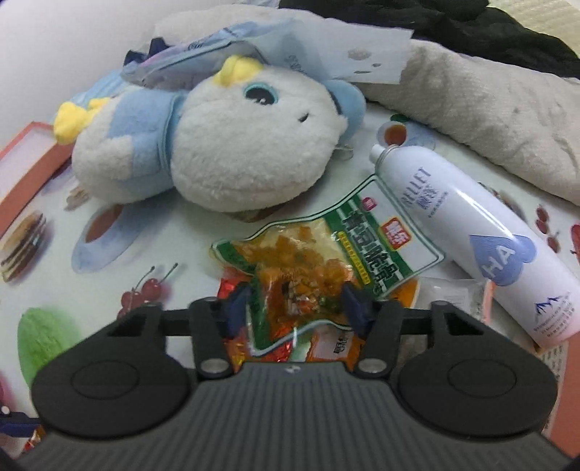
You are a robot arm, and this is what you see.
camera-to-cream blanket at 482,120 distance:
0.227 m.
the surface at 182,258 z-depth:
0.193 m.
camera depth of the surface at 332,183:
0.236 m.
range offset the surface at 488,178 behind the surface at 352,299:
0.135 m.
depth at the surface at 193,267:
0.189 m.
